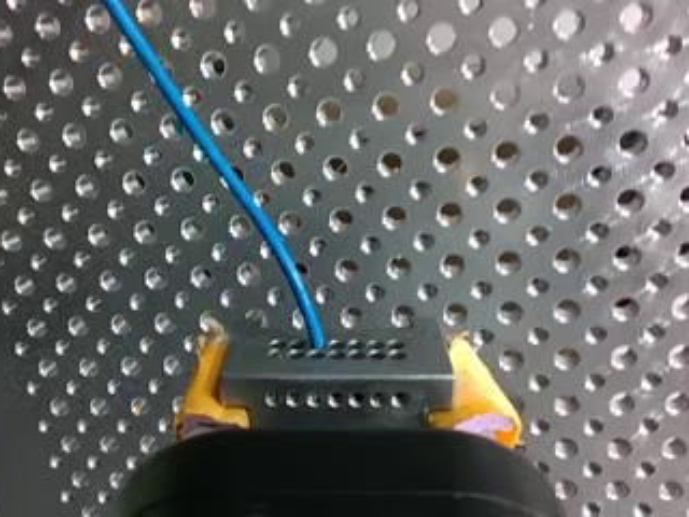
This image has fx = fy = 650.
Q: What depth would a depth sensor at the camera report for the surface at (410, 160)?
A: 9.2 inches
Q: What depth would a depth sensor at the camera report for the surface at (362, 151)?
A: 9.2 inches
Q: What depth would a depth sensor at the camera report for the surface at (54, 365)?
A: 11.3 inches
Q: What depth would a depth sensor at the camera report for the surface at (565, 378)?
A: 9.9 inches
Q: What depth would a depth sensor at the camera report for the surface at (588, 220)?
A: 9.1 inches
